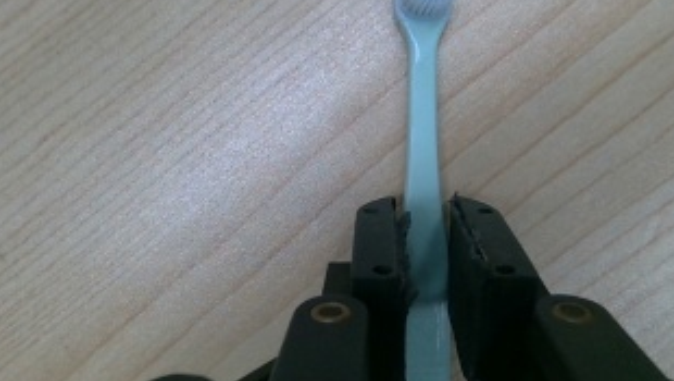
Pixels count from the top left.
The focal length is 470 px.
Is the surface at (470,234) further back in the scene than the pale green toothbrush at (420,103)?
No
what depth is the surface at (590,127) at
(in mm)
104
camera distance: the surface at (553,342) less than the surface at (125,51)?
Yes
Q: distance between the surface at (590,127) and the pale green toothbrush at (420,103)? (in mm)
39
